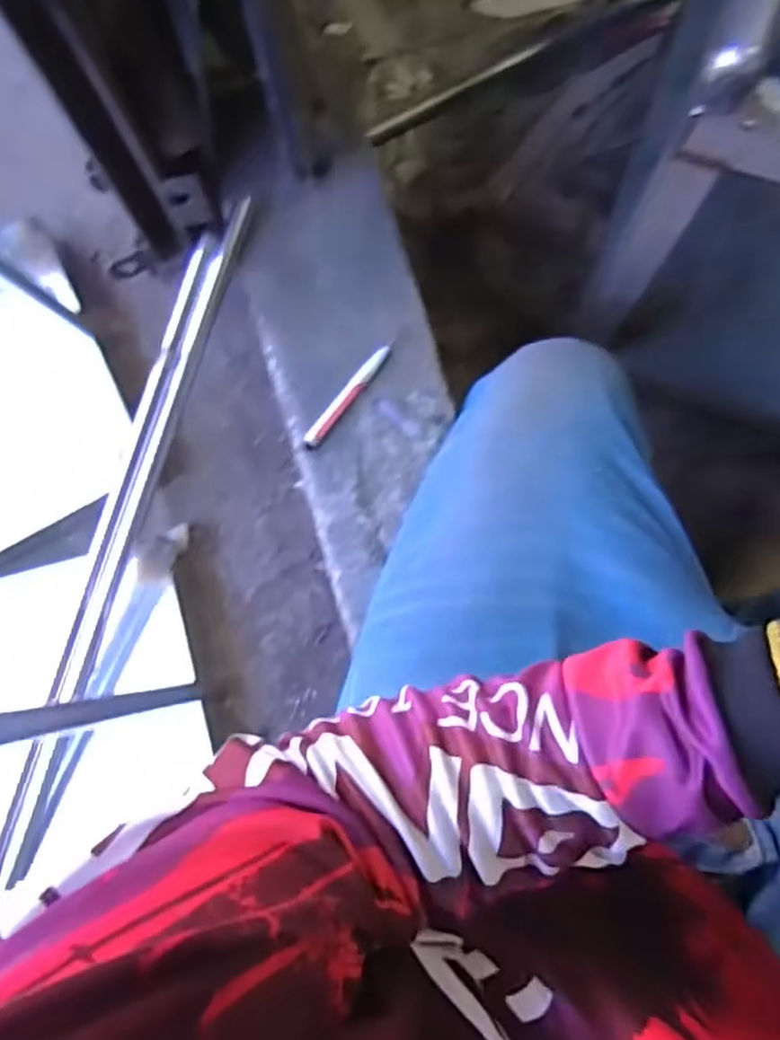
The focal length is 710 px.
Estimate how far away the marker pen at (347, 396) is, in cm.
60.6
